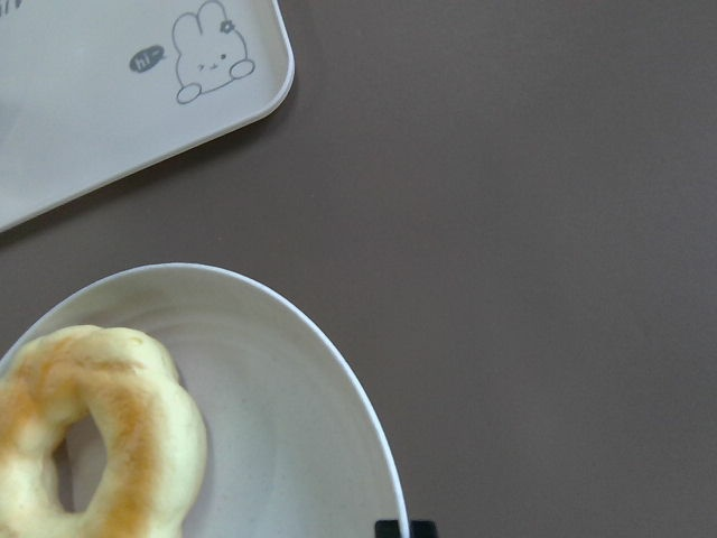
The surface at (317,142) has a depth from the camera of 33.1 cm.
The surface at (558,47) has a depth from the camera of 30.1 cm.
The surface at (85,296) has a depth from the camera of 20.6 cm.
